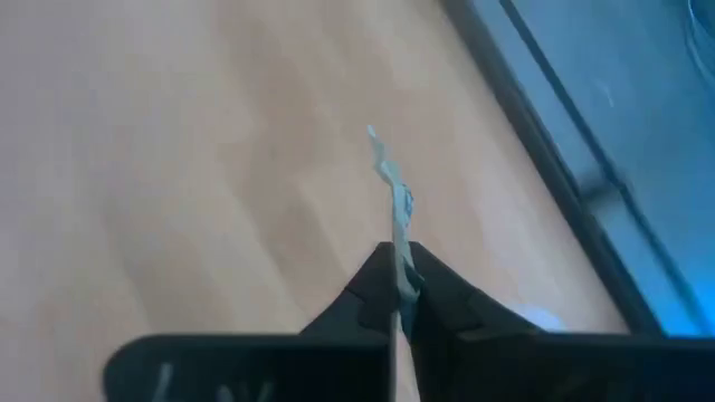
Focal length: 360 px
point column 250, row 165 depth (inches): 11.7
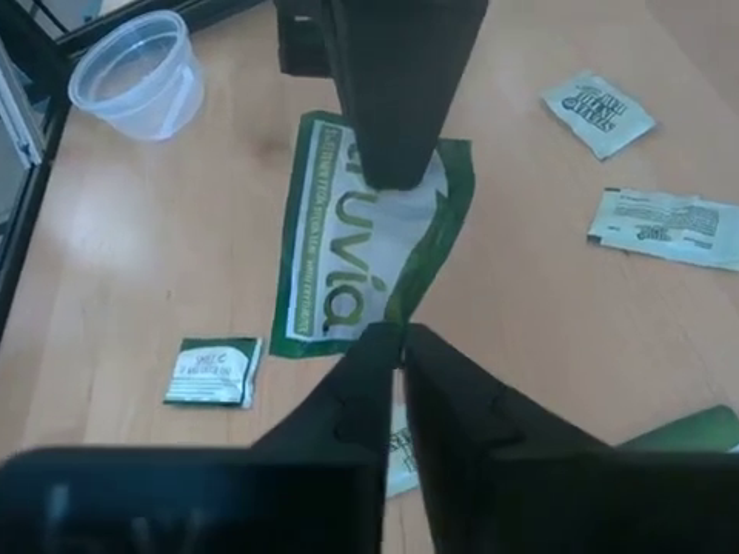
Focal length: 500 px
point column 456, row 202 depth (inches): 4.4
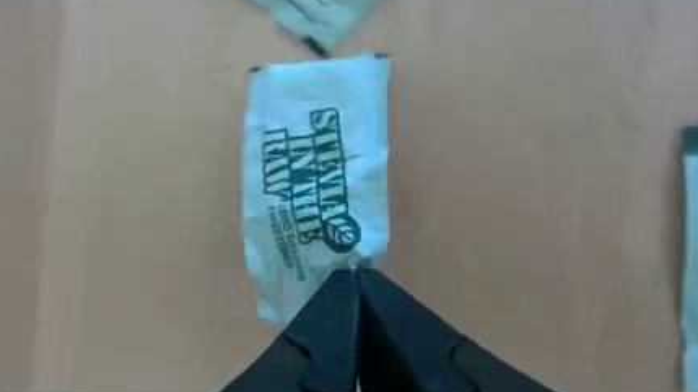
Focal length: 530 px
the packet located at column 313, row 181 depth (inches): 4.5
